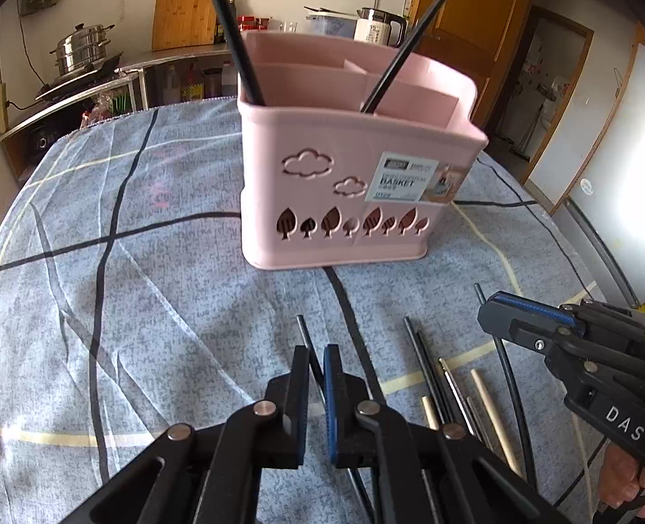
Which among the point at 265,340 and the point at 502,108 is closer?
the point at 265,340

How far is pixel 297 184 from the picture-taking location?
0.142 meters

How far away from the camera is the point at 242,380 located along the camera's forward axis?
13.3 centimetres

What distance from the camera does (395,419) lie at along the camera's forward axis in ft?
0.228

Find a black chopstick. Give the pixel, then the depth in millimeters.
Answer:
(302,330), 157 millimeters

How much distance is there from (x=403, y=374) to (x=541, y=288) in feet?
0.636

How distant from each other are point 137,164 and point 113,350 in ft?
0.696

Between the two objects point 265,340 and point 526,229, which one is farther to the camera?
point 526,229

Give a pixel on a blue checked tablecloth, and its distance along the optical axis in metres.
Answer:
[137, 287], 0.153 metres

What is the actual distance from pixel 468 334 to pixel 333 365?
0.126 meters

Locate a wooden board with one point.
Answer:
(182, 12)

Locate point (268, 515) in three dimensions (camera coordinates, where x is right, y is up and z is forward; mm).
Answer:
(-25, -119, 88)

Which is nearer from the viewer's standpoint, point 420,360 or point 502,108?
point 420,360

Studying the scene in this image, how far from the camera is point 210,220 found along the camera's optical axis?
20.0 cm

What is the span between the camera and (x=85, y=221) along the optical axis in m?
0.180

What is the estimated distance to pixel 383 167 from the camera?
0.467ft

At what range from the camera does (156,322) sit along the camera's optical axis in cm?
14.2

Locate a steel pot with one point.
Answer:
(81, 53)

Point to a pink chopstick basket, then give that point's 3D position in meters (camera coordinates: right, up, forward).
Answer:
[318,206], at (-0.002, 0.032, 0.158)

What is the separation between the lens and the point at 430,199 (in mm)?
171

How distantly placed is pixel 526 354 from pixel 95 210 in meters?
0.390

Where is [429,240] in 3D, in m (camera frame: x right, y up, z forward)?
(0.093, 0.020, 0.229)
